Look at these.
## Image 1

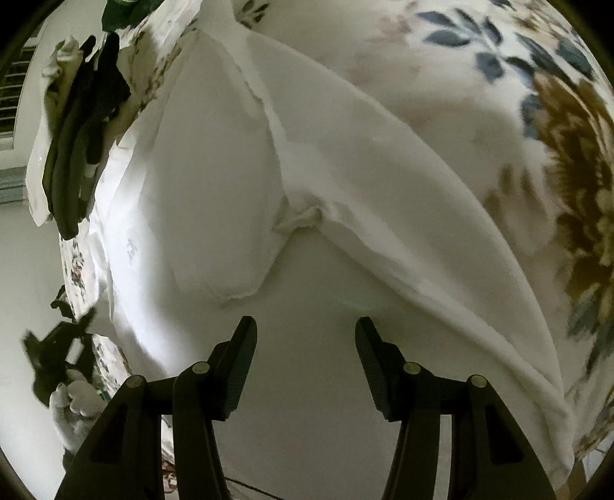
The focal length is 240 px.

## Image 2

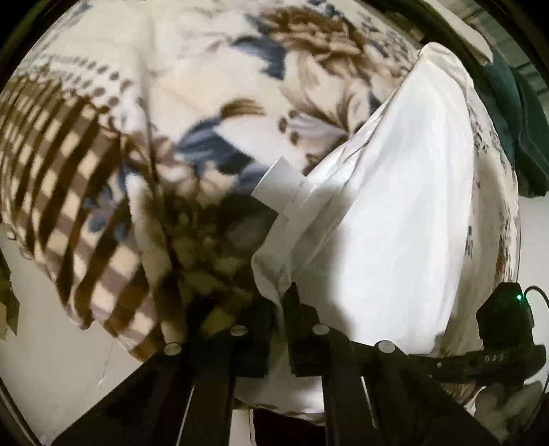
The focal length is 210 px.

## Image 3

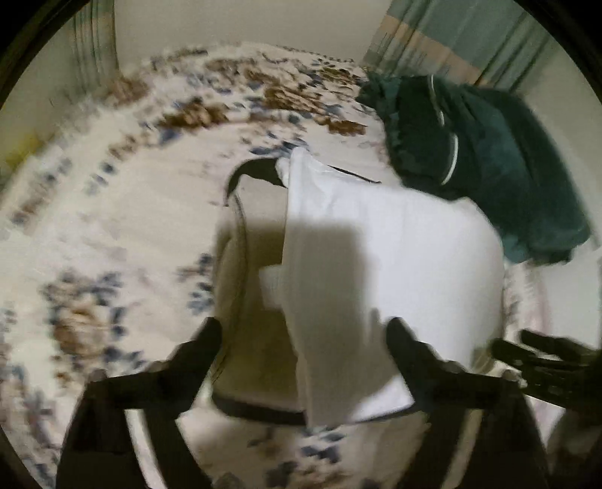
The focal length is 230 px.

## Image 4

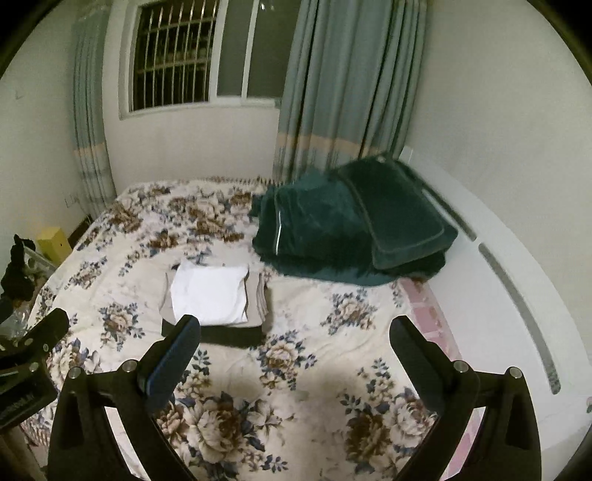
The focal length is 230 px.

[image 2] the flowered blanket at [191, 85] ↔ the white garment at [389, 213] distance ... 0.168 m
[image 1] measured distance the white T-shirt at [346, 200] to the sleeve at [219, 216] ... 0.094 m
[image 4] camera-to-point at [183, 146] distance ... 1.372 m
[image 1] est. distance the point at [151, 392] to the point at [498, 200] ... 0.191 m
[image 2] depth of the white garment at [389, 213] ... 0.143 m
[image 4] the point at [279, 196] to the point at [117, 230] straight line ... 0.850 m
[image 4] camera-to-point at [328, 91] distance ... 1.145 m
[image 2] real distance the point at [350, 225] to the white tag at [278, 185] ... 0.054 m
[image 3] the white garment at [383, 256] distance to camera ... 0.166 m
